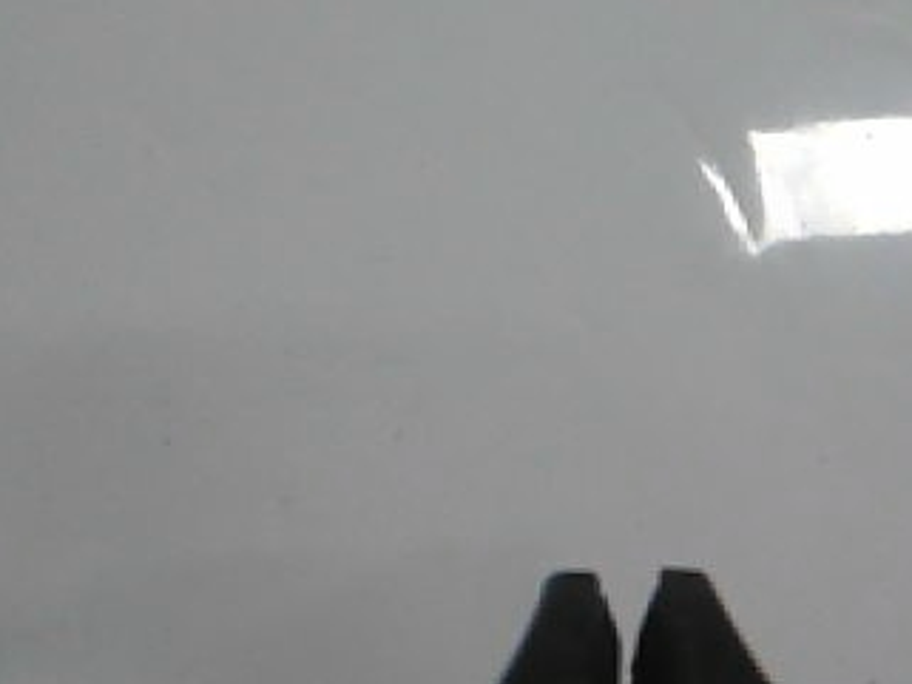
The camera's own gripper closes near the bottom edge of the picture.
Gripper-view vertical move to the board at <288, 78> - Up
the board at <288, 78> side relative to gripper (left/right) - Left
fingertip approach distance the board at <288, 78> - 7.7 centimeters
